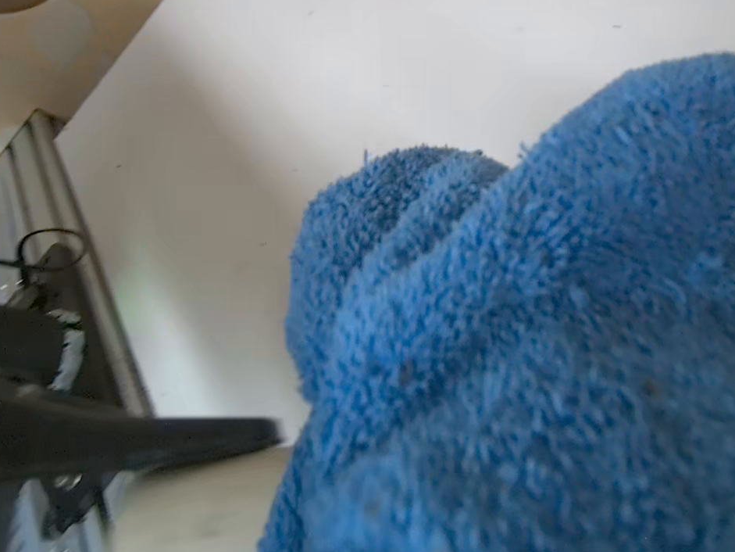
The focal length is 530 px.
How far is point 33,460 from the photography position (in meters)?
0.124

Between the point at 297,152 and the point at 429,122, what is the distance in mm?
97

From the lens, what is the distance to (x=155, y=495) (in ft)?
0.423

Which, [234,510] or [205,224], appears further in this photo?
[205,224]

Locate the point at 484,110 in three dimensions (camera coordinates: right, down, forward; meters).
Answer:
(0.063, -0.082, 0.264)

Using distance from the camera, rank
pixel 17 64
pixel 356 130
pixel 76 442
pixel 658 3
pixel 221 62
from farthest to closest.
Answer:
pixel 17 64
pixel 221 62
pixel 356 130
pixel 658 3
pixel 76 442

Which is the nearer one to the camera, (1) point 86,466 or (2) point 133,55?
(1) point 86,466

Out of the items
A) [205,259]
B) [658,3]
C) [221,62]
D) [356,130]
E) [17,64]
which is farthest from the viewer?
[17,64]

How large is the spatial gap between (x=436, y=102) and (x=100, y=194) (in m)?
0.321

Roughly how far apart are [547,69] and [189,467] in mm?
222

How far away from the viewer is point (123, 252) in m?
0.420

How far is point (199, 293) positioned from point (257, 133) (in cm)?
10.7

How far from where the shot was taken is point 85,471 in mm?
128

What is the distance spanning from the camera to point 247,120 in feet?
1.250

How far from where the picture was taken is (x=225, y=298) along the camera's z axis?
34.2 centimetres

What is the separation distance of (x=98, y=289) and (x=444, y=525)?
1.326 feet

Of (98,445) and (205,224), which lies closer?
(98,445)

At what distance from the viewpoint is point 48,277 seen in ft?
1.490

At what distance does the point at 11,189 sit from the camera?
22.07 inches

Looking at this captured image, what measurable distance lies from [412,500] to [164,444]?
3.09 inches

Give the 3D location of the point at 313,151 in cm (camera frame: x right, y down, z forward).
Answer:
(-3.2, -7.5, 33.1)

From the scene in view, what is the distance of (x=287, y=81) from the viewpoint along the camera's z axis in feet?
1.205

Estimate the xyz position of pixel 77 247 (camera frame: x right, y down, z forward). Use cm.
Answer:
(-22.6, -2.6, 45.4)
